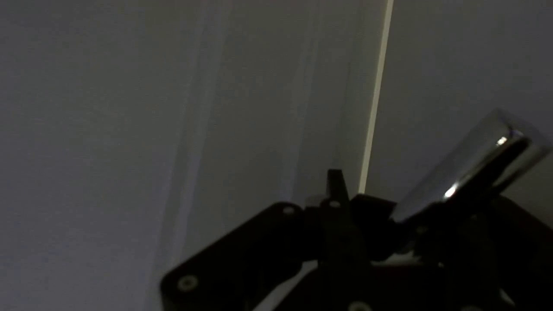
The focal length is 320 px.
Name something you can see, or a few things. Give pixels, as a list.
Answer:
- pale strip (376,95)

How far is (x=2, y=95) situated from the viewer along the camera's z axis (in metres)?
0.245

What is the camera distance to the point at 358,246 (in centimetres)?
9.5

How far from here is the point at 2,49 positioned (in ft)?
0.813

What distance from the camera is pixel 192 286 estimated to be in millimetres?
84

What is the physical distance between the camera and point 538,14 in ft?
0.474
